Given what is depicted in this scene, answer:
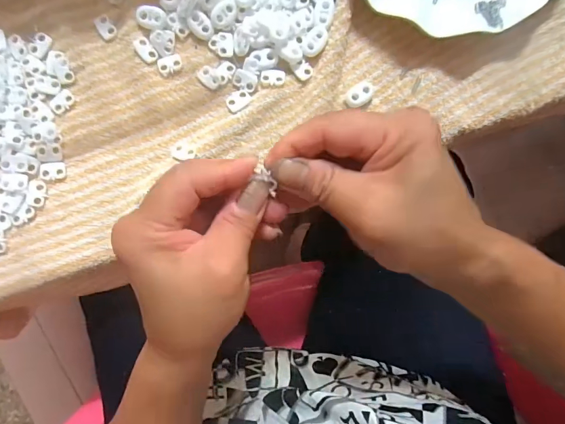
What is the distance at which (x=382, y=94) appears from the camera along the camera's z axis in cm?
31.0

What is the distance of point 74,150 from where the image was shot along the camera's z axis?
0.277 metres

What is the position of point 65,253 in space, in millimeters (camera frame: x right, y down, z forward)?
(-165, 32, 272)

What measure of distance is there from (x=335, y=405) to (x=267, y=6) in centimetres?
27.9

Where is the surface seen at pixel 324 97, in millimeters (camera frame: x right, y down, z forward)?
(30, -84, 293)

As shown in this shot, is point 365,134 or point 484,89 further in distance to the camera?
point 484,89

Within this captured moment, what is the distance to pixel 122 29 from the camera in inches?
11.37

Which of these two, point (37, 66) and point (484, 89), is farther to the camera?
point (484, 89)

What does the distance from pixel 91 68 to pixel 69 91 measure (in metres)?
0.024

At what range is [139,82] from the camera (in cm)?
28.5

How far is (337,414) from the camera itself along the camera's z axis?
225 mm

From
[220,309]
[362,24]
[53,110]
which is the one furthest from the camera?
[362,24]

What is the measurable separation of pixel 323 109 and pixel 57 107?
200mm

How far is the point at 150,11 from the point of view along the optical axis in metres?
0.282

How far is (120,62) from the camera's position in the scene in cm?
28.6

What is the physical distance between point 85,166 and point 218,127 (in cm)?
10.4

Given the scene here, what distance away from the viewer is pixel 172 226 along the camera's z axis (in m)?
0.179

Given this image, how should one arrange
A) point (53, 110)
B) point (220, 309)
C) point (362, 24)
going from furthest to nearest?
point (362, 24)
point (53, 110)
point (220, 309)

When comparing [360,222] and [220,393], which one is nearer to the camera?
[360,222]

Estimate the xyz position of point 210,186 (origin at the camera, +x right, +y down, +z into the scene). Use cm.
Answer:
(-3.6, -1.2, 18.5)

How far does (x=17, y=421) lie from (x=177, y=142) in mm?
787

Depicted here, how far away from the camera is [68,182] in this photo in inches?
10.78

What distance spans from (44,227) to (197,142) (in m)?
0.132
